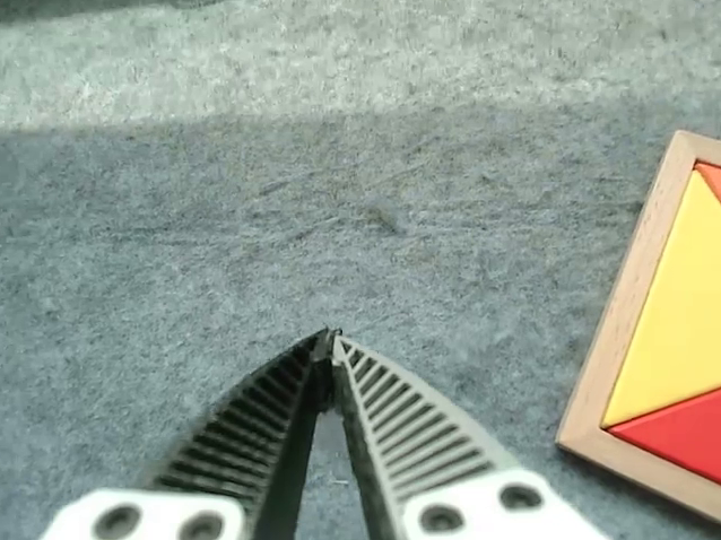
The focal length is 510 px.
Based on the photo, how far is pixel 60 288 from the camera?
215mm

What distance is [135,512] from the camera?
0.239ft

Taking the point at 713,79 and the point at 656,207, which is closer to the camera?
the point at 656,207

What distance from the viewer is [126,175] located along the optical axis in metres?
0.229

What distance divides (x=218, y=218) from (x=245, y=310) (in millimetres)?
44

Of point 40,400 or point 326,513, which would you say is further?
point 40,400

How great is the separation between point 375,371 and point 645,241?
0.114m

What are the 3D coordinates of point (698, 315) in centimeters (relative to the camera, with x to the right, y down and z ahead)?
(10.6, 1.4, 16.0)

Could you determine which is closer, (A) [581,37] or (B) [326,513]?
(B) [326,513]

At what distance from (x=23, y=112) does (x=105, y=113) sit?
4.8 centimetres

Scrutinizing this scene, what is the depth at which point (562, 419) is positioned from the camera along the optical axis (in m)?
0.162

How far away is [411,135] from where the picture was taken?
211mm

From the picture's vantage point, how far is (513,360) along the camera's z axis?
0.174m

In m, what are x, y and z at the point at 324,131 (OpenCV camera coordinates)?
(-0.015, -0.060, 0.220)

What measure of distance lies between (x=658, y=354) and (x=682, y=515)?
0.047 meters

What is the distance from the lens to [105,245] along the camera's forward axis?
0.717ft

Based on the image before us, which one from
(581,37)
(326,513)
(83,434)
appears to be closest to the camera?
(326,513)

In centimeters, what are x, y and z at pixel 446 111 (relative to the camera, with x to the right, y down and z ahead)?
(3.6, -6.6, 21.3)

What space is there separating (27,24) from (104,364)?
0.675 ft

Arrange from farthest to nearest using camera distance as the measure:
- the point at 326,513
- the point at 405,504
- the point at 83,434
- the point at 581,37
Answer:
the point at 581,37 → the point at 83,434 → the point at 326,513 → the point at 405,504

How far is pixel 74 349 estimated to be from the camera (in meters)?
0.203

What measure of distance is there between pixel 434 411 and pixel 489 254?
0.104 metres

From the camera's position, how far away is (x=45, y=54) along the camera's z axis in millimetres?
266
